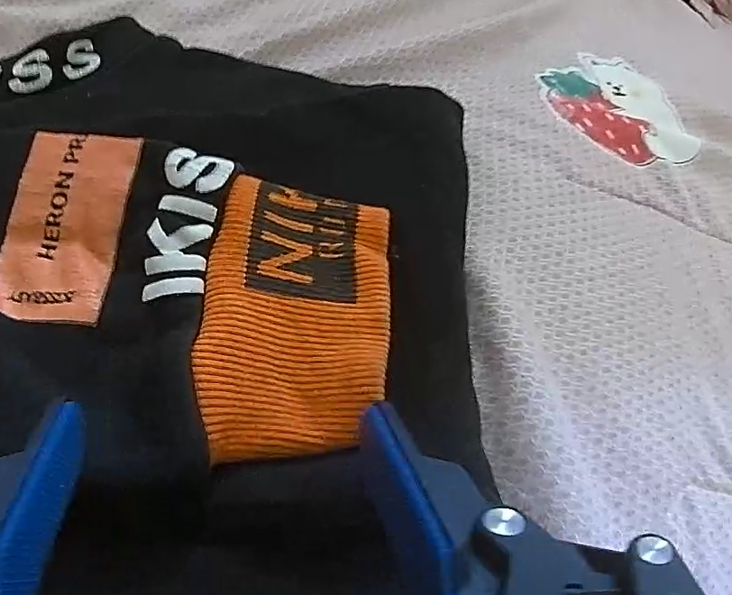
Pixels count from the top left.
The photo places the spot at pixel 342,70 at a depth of 23.1 cm.
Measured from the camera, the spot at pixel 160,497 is 12.0 cm away.
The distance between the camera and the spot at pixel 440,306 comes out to 17.0 cm.
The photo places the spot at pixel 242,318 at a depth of 14.3 cm.
